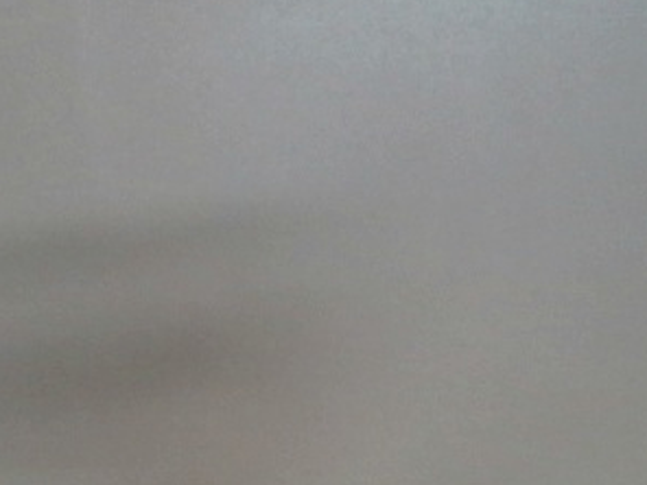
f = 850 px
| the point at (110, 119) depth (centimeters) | 62.5 |
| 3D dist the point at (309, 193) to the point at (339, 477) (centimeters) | 23.0 |
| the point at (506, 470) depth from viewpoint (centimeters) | 68.5 |
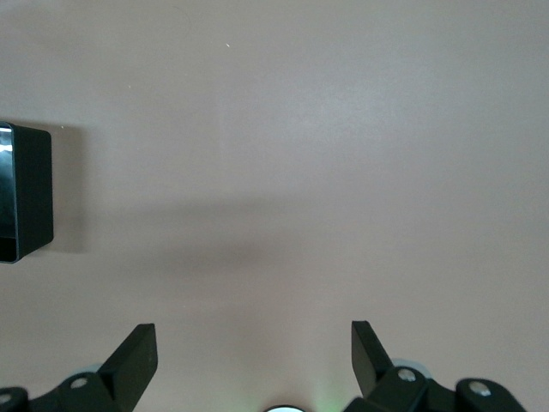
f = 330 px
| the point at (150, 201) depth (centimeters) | 64.9 |
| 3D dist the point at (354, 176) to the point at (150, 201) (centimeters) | 39.6 |
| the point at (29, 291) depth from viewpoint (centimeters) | 69.5 |
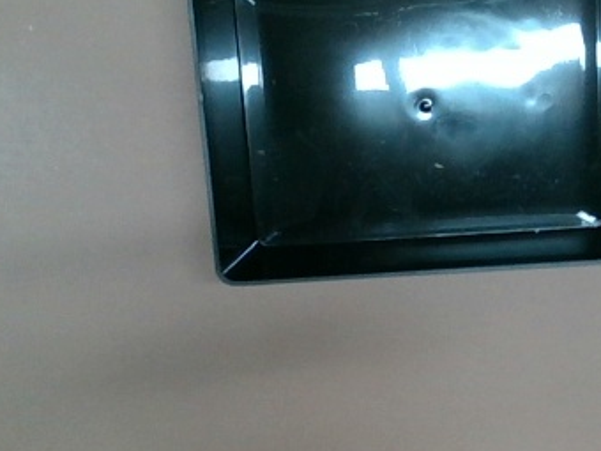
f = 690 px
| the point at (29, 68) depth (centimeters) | 60.2 |
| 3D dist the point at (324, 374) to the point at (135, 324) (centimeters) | 17.1 |
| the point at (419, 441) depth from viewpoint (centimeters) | 59.9 |
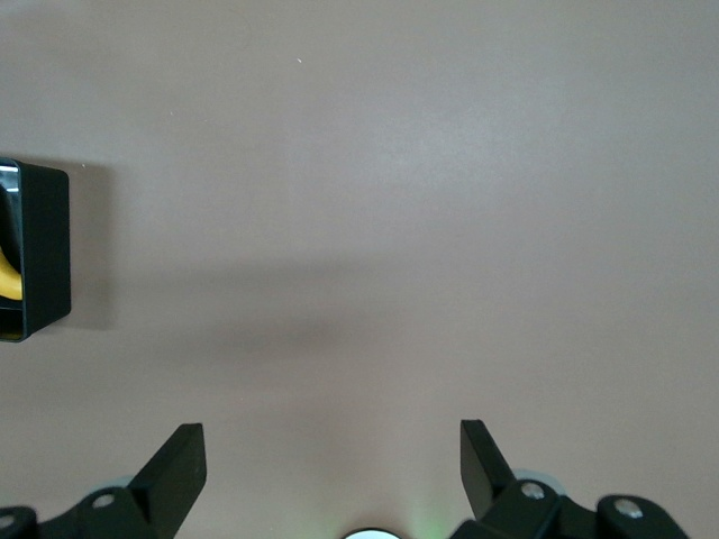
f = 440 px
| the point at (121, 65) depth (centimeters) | 60.9 |
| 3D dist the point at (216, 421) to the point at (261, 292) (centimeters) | 23.0 |
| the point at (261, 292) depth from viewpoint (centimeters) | 65.8 |
